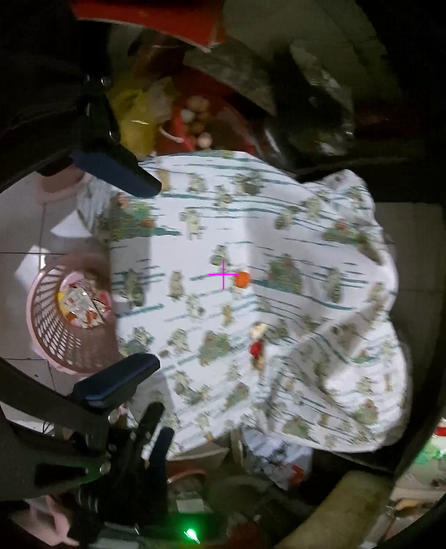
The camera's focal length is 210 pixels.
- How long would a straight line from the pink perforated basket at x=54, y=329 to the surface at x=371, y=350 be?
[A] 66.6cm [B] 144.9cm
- A
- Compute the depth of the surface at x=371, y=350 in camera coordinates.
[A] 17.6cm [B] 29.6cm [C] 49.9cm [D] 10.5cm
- B
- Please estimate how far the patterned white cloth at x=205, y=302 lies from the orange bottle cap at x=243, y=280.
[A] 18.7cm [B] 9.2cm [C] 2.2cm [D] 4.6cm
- B
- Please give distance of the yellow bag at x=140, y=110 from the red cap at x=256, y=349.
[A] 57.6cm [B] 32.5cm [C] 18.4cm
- A
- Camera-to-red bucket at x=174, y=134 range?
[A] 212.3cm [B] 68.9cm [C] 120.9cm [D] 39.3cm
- D
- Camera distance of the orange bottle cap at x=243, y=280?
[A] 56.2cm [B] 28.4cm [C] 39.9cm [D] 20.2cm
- C
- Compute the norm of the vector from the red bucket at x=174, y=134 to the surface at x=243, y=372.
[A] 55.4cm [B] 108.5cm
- A
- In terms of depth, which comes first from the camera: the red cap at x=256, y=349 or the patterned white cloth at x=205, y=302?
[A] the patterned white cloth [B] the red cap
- A
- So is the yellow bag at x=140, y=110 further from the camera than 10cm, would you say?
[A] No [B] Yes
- B
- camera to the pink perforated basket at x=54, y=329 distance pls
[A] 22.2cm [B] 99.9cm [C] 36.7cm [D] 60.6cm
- C
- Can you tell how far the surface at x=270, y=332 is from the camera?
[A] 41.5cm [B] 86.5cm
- A
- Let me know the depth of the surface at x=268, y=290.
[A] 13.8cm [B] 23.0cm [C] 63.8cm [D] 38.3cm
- D
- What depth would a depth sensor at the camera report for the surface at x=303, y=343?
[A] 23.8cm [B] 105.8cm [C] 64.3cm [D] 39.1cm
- D
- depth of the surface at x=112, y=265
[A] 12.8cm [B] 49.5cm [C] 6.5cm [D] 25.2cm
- D
